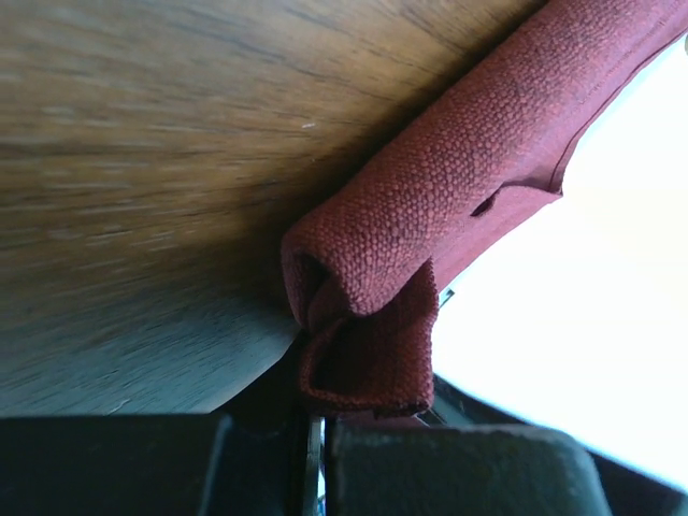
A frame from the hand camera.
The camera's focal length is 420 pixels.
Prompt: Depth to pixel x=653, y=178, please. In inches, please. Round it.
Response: 24 inches

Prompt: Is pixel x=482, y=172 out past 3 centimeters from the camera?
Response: yes

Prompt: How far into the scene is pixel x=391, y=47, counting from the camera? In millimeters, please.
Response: 62 millimeters

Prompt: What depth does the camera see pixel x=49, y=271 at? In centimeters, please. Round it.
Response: 5 centimeters

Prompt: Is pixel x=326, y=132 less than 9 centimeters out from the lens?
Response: yes

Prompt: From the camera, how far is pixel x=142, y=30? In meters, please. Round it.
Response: 0.03 meters

